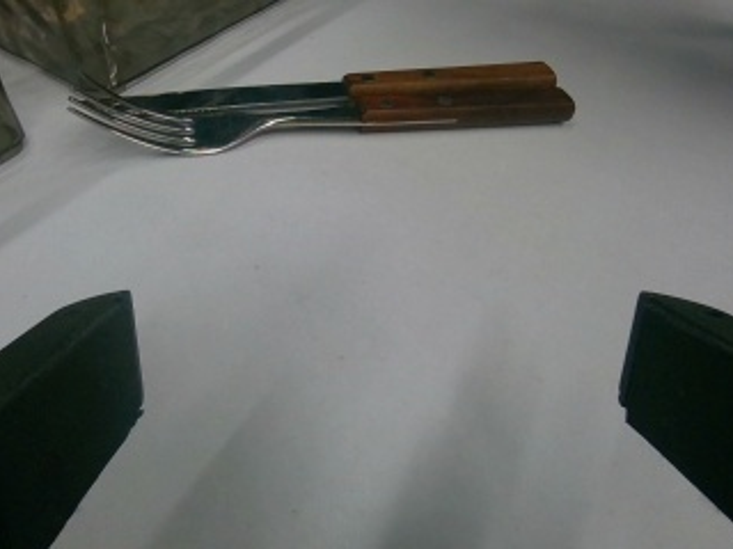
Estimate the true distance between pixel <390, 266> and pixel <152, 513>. That's roughly 9.8 cm.
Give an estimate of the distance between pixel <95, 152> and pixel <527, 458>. Around 17.5 cm, point to point.
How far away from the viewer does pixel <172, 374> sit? 13.0 cm.
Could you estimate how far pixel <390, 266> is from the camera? 16.5 cm, roughly.
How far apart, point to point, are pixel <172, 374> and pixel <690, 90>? Somewhere around 29.1 cm.
